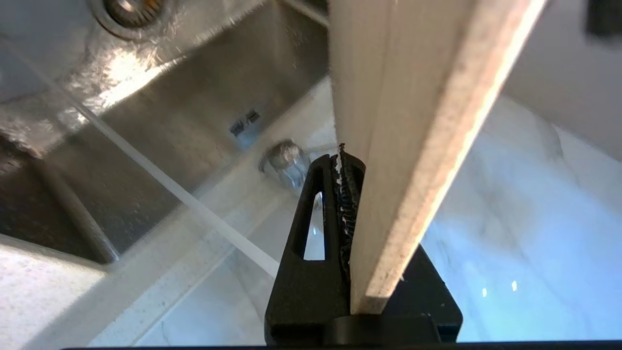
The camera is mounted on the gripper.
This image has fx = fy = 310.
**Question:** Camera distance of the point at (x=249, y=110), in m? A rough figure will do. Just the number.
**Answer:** 0.48

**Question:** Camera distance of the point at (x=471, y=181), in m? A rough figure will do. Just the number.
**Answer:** 0.55

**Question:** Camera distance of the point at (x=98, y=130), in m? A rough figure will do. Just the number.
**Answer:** 0.45

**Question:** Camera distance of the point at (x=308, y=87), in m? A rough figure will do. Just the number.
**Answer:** 0.50

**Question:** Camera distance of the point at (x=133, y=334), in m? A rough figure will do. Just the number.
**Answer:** 0.43

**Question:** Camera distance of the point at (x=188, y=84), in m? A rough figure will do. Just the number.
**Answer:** 0.49

